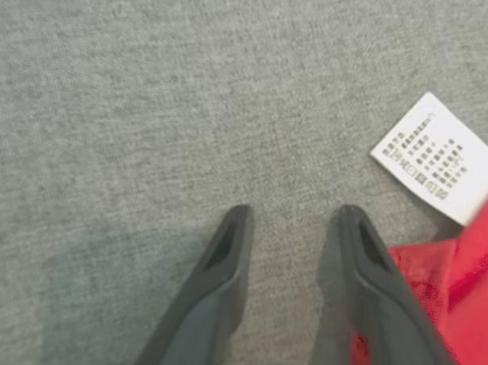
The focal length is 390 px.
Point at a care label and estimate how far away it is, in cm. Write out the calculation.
Position in the image: (440, 159)
Edge pixels: (398, 122), (485, 201)
Apparent span = sqrt((485 - 398)^2 + (201 - 122)^2) = 118 px
True span: about 3.4 cm
Depth = focal length * true span / apparent span = 390 * 3.4 / 118 = 11.2 cm
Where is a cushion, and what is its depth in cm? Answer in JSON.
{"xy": [11, 121], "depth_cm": 8.3}
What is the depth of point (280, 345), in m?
0.09
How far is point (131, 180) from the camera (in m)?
0.09
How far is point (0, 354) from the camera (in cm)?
7.7
